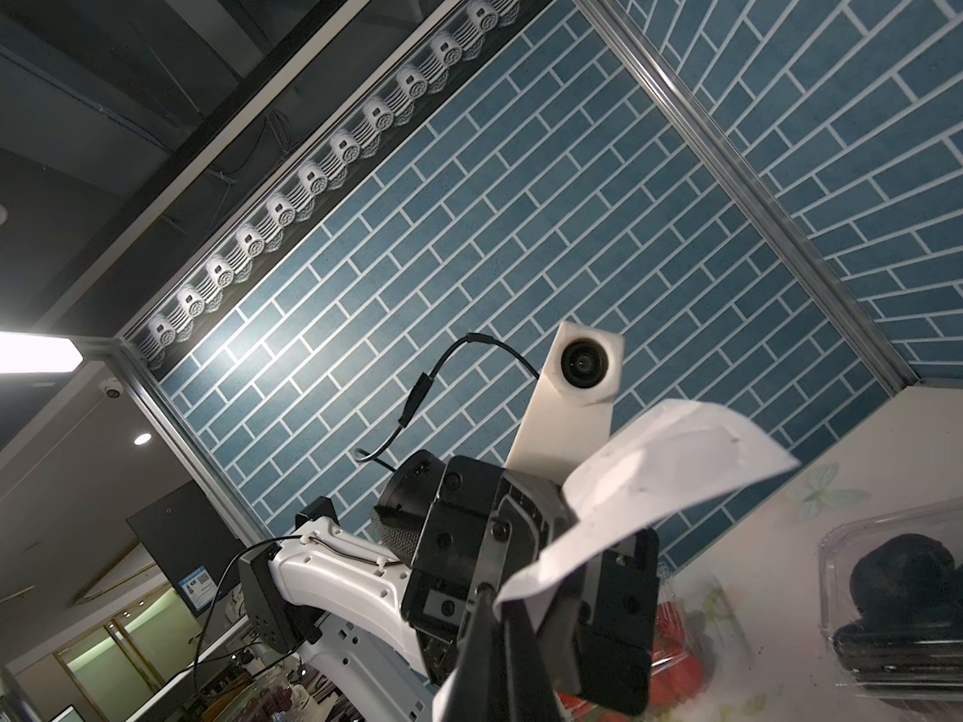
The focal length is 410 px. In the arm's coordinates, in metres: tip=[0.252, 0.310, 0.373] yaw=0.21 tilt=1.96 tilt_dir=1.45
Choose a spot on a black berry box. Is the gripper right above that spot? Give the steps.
Black berry box: at (940, 593)
Going straight down, the gripper lands: below the picture
Error right in the picture ≈ 0.213 m
Error up in the picture ≈ 0.227 m
Picture right, in the arm's axes = (cos(yaw), sin(yaw)) = (cos(0.21), sin(0.21)) = (0.978, 0.208)
Picture up, in the arm's axes = (-sin(yaw), cos(yaw)) = (-0.208, 0.978)
Move = error right × picture right + error up × picture up = 0.213 × (0.978, 0.208) + 0.227 × (-0.208, 0.978) = (0.161, 0.266) m
Goal = tip + move = (0.252, 0.310) + (0.161, 0.266) = (0.413, 0.576) m
Distance to move = √(0.161² + 0.266²) = 0.311 m
Lined up (within 0.02 m)? 0.311 ≥ 0.02, so no
